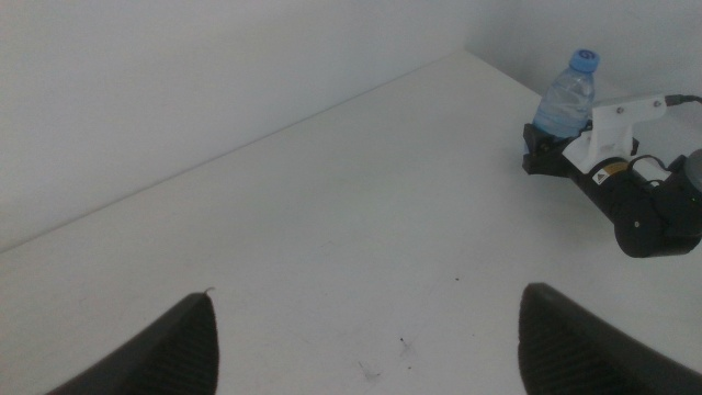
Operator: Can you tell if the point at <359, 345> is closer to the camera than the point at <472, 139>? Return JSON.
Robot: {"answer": true}
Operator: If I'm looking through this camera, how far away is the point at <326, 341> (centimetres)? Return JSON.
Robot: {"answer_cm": 52.6}
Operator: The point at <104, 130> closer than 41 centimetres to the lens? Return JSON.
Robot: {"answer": false}
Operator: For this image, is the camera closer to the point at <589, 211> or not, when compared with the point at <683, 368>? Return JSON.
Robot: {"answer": false}
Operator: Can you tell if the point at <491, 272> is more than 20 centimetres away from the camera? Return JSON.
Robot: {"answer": true}
